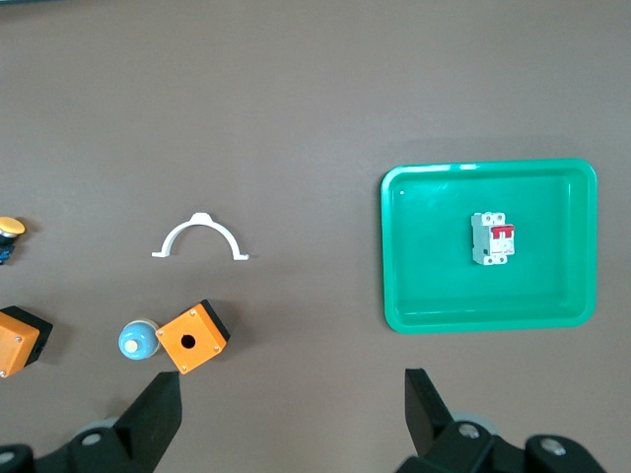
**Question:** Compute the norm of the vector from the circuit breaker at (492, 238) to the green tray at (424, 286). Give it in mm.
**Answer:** 131 millimetres.

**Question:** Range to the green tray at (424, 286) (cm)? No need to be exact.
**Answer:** 62 centimetres.

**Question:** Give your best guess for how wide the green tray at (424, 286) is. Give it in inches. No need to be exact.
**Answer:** 13 inches.

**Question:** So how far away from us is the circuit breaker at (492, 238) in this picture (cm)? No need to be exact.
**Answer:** 55 centimetres.

